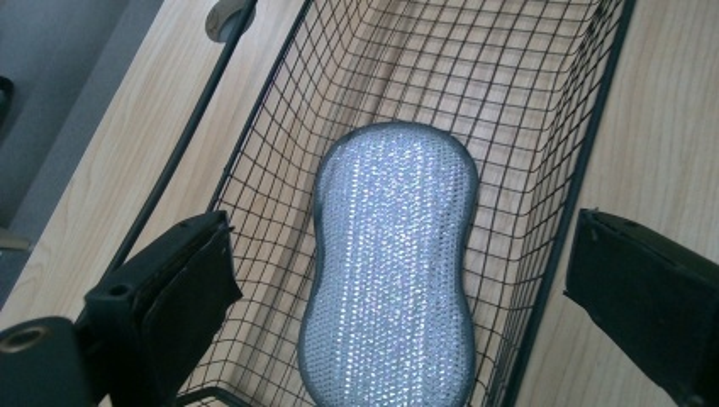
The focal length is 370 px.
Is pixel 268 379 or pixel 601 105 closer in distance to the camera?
pixel 601 105

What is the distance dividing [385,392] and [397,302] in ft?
0.15

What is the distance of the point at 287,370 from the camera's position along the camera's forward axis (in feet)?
0.75

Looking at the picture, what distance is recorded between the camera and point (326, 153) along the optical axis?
240 mm

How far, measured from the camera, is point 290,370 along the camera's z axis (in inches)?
8.93

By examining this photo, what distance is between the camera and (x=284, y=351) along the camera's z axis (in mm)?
231

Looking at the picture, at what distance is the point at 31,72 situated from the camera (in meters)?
1.35

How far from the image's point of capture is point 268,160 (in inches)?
10.26

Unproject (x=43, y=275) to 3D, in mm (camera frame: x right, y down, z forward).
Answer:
(-263, 60, 303)

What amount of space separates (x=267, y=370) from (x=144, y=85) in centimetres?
26.4

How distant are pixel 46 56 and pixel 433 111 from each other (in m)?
1.70

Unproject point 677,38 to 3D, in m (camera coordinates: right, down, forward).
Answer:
(0.182, -0.095, 0.209)

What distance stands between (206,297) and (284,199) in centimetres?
18.1

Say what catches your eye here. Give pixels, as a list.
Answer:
- black wire basket [585, 128]

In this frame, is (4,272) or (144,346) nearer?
(144,346)

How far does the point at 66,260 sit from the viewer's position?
0.985 feet

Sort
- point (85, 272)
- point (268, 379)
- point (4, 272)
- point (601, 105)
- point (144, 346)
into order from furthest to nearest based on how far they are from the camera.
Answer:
point (4, 272)
point (85, 272)
point (268, 379)
point (601, 105)
point (144, 346)

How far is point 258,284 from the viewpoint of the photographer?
0.25 metres
